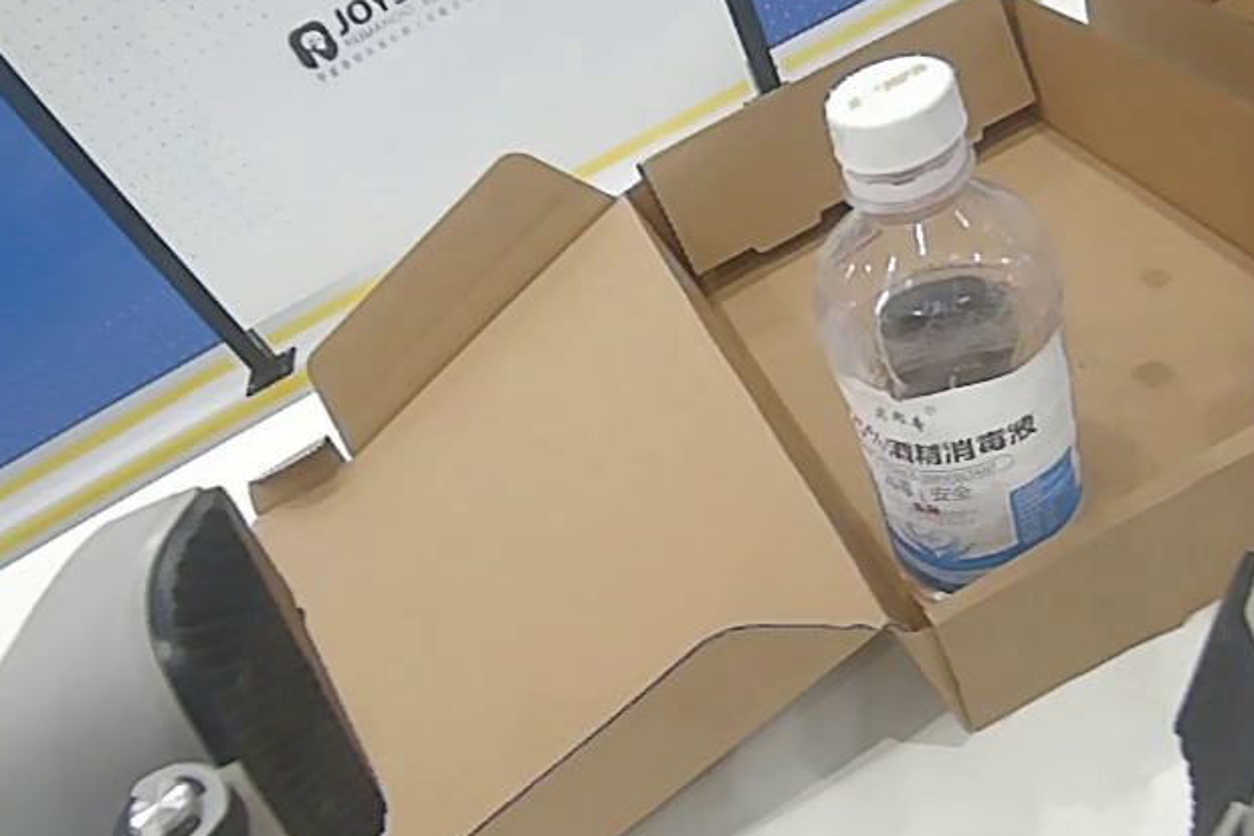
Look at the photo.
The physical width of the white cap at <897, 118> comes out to 1.2 in.
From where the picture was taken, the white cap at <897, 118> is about 8.3 in away.
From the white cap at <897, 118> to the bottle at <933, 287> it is 1.6 in.
